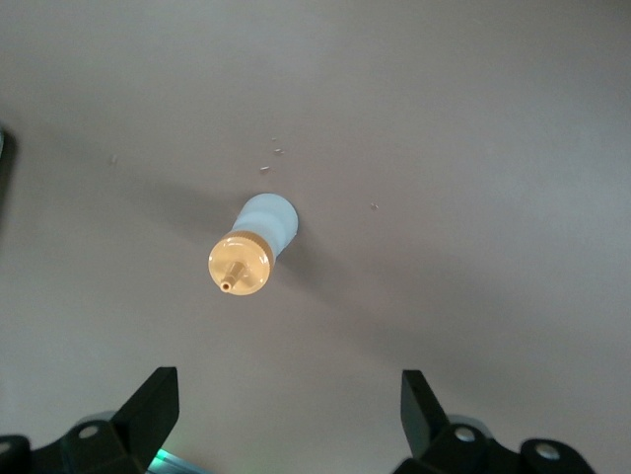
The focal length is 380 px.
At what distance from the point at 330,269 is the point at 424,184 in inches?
6.06

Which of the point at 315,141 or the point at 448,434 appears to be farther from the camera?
the point at 315,141

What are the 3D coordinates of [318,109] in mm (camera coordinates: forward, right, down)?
(434, 1, -147)

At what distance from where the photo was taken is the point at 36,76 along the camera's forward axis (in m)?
0.449

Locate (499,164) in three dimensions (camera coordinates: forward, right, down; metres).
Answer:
(0.434, 0.208, -0.085)

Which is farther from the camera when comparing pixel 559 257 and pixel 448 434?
pixel 559 257

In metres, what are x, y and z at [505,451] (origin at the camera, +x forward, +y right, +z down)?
(0.105, 0.052, 0.059)

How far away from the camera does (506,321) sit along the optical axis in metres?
0.486

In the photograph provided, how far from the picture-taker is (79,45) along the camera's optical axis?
436 millimetres

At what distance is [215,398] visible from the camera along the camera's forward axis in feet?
1.821

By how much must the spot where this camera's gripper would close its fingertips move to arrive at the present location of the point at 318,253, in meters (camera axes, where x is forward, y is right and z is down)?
(0.317, 0.012, -0.041)

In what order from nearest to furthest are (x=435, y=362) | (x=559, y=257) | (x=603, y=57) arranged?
(x=603, y=57) → (x=559, y=257) → (x=435, y=362)

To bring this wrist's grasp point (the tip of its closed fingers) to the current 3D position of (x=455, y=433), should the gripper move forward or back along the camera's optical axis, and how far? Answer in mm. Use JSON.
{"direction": "back", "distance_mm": 59}

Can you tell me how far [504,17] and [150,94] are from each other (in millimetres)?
399

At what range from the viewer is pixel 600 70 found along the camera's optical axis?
40.1 centimetres

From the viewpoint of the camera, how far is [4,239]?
511 mm

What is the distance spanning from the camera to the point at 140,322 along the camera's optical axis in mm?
530

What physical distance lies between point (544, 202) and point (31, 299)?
689mm

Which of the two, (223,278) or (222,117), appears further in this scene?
(222,117)

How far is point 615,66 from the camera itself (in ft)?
1.308

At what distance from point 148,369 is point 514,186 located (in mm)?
548

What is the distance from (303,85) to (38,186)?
36.3 cm

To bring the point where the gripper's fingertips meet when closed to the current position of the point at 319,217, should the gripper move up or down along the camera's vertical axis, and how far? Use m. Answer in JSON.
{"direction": "up", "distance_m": 0.085}

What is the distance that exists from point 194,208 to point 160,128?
0.337 ft

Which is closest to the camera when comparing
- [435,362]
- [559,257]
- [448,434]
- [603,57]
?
[448,434]

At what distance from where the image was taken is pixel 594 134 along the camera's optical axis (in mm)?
418

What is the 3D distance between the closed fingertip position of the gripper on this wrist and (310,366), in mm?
382
